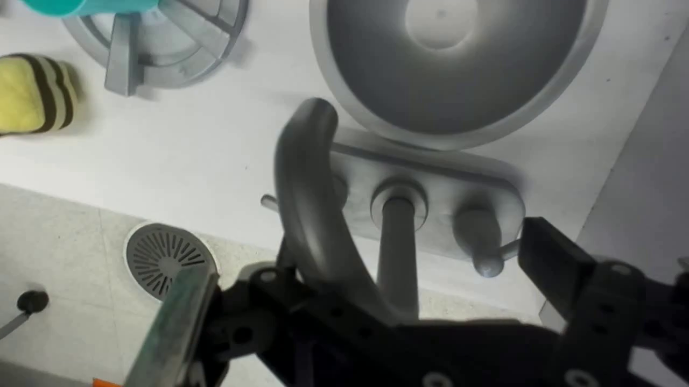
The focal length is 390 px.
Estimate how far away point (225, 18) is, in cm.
26.1
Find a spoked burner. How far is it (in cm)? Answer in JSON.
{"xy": [197, 27], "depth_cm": 26.1}
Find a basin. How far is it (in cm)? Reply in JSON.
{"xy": [457, 141], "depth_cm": 26.7}
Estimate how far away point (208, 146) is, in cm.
31.2
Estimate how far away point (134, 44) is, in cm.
27.4
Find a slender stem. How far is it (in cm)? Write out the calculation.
Pixel: (399, 255)
Opposite edges: (379, 259), (415, 257)
Size in pixels = √((415 - 379)² + (259 - 257)²) = 36 px
True size ≈ 1.9 cm
Depth = focal length × true size / size in pixels = 390 × 1.9 / 36 = 20.6 cm
